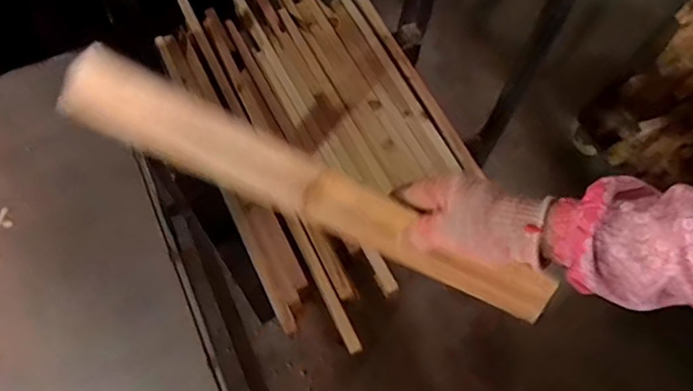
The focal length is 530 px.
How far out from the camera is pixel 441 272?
51.7 cm

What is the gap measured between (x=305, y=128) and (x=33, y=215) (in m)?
0.422

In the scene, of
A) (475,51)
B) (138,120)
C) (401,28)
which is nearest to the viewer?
(138,120)

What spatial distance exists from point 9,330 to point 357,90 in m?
0.601

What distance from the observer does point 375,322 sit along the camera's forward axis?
125.0 centimetres

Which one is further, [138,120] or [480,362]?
[480,362]

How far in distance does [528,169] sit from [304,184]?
1.137 m

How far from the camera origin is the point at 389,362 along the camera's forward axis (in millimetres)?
1243

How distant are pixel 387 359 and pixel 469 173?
0.588 metres

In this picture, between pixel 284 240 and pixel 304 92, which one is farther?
pixel 304 92

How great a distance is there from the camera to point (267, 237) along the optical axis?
0.731 meters

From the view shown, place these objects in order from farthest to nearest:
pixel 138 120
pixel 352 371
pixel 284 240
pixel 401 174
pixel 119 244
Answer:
1. pixel 352 371
2. pixel 401 174
3. pixel 284 240
4. pixel 119 244
5. pixel 138 120

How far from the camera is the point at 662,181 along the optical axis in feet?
3.782

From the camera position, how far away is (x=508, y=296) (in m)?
0.520

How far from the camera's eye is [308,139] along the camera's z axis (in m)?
0.862

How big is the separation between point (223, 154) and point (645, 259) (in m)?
0.351

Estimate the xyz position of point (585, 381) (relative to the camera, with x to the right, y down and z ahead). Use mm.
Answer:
(522, 406, 1167)

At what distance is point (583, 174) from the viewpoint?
1.407m

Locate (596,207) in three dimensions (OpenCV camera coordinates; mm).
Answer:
(187, 9, 399)

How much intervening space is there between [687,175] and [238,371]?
0.961 m

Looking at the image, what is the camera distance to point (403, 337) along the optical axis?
4.113ft

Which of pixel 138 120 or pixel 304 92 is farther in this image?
pixel 304 92

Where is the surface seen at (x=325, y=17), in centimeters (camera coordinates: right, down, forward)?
(-3.8, -32.6, 97.4)
